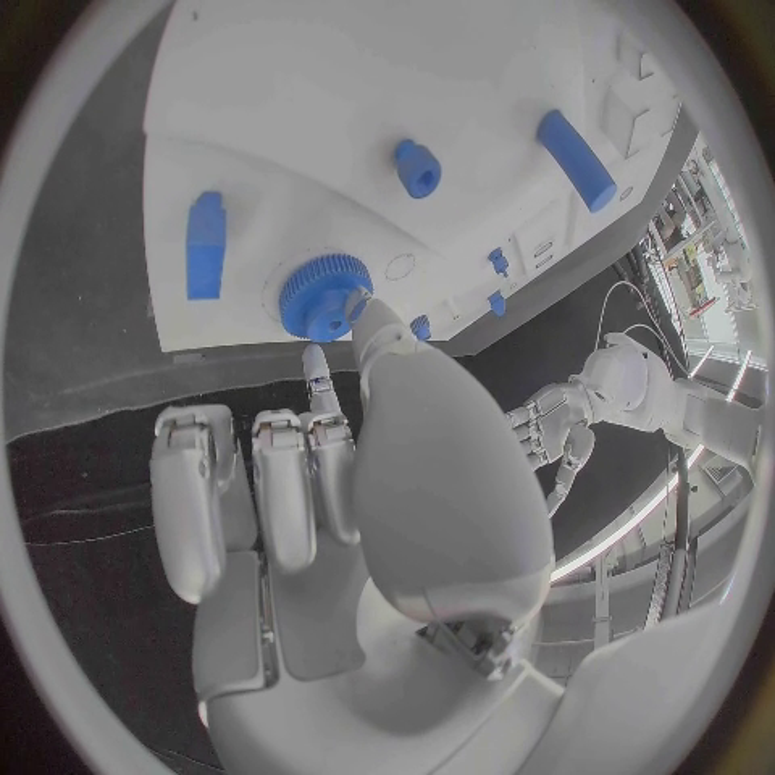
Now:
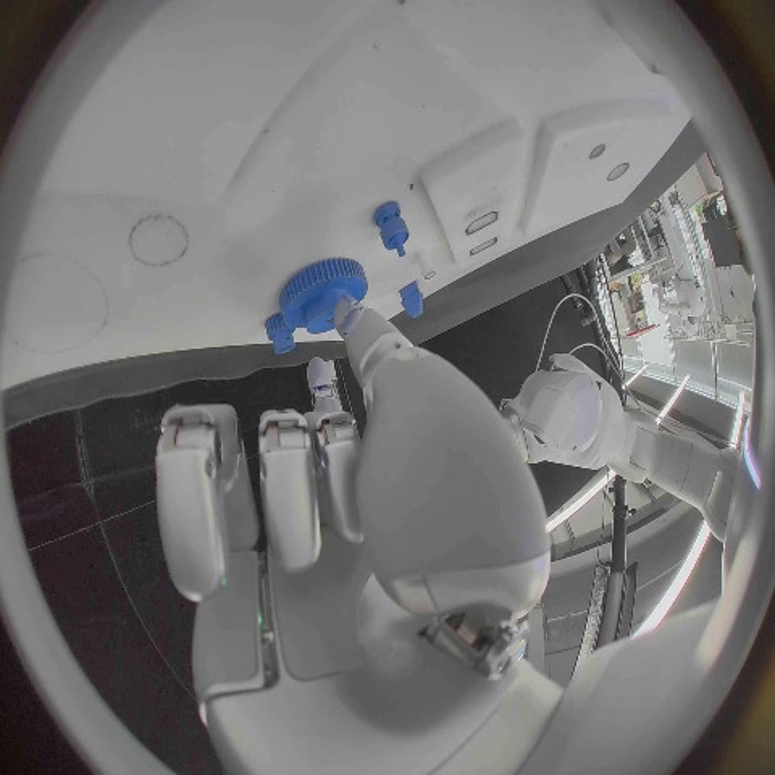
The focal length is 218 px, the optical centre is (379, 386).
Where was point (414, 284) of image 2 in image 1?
[498, 292]
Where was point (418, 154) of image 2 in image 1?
[516, 225]
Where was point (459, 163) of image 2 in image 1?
[534, 225]
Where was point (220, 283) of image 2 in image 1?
[411, 291]
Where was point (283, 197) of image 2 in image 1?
[460, 249]
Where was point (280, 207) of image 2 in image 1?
[456, 254]
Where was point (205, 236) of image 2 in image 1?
[422, 265]
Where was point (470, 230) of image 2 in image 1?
[538, 252]
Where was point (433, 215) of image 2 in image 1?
[518, 249]
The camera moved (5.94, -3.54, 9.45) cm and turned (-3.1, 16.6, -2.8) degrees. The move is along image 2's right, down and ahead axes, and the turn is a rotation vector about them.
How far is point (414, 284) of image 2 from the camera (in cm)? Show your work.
Match in image 1: (498, 292)
Lens distortion: too large to triangulate
Depth by eye ≈ 20.7 cm
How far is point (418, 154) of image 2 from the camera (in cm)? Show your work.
Match in image 1: (516, 225)
Lens distortion: too large to triangulate
Depth by eye ≈ 6.9 cm
